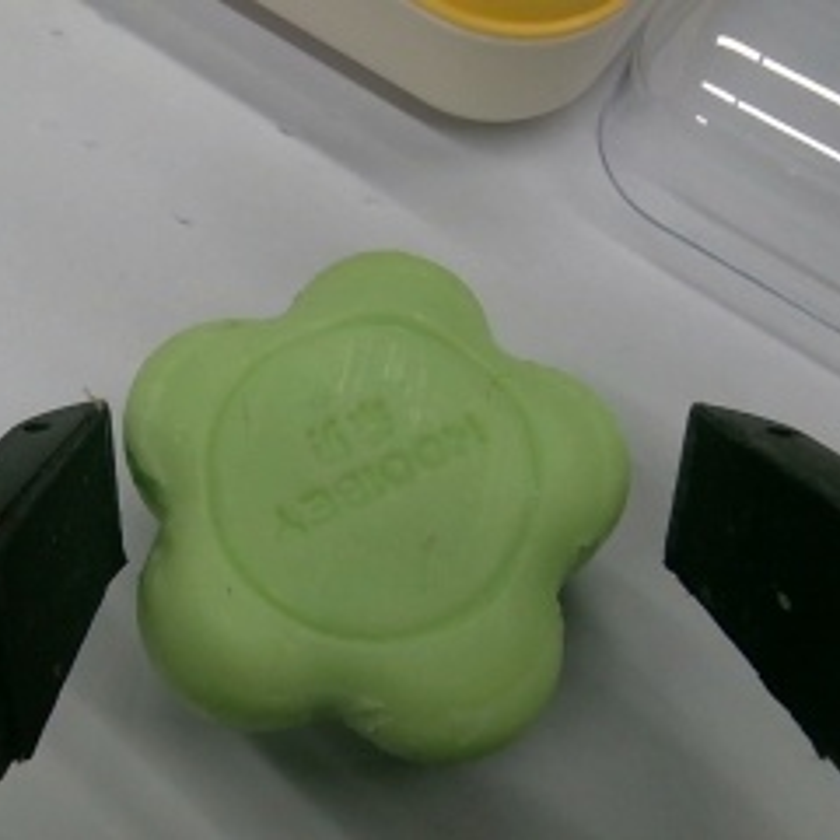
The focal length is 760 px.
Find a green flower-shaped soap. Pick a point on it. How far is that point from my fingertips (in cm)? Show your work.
Where the fingertips would meet: pixel (387, 464), depth ≈ 11.2 cm
Green flower-shaped soap: pixel (376, 509), depth ≈ 8.6 cm
Forward = object depth − fingertip depth = 8.6 − 11.2 = -2.6 cm
Right of the fingertips ≈ -0.3 cm
Down from the fingertips ≈ 0.4 cm
Straight-line distance = √(forward² + right² + down²) = √((-2.6)² + (-0.3)² + 0.4²) = 2.6 cm
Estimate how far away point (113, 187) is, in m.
0.14
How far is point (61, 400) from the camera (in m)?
0.13
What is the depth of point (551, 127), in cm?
14.6
